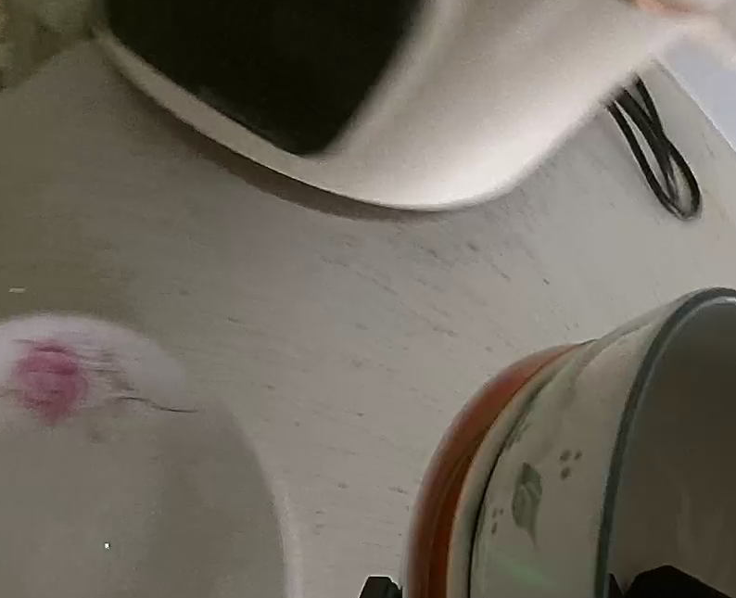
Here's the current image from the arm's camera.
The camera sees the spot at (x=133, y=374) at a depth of 19 cm.
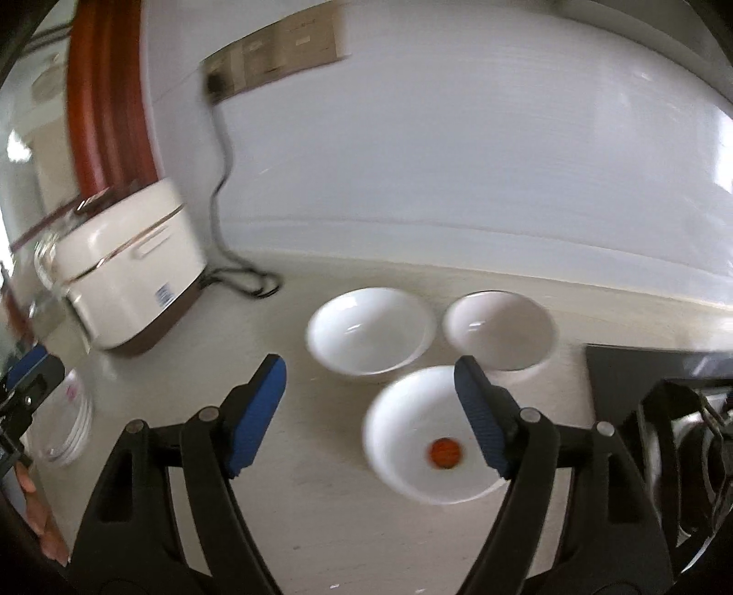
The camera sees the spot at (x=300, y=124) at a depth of 30 cm.
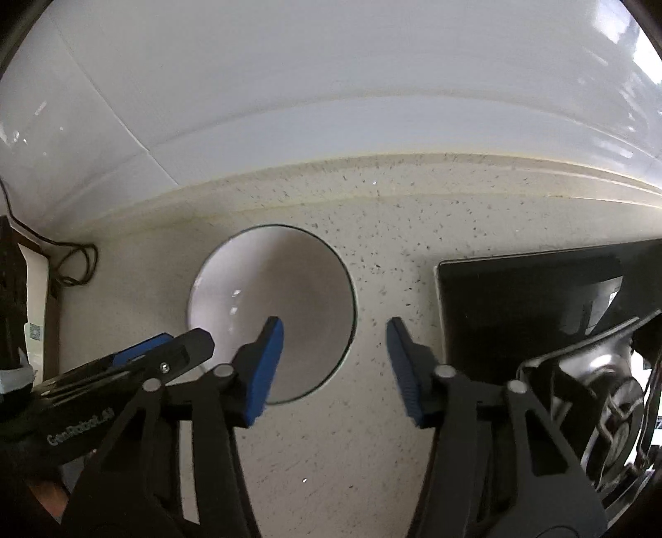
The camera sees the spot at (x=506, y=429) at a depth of 5 cm.
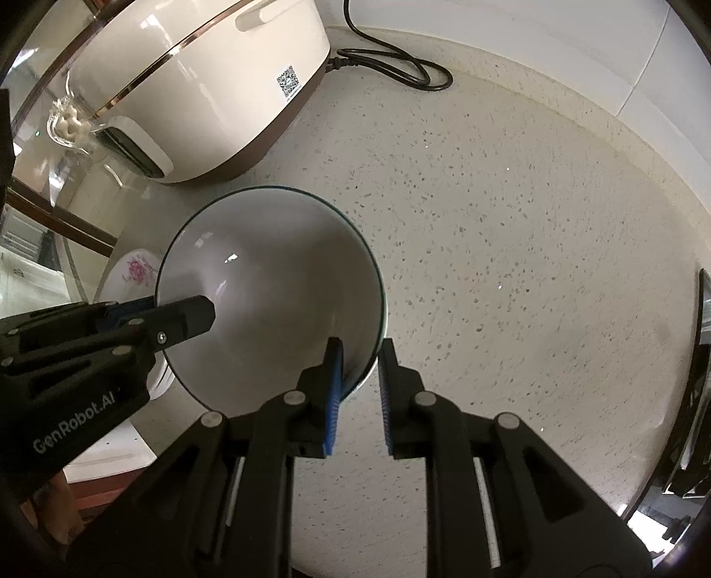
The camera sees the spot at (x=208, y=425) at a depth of 6 cm.
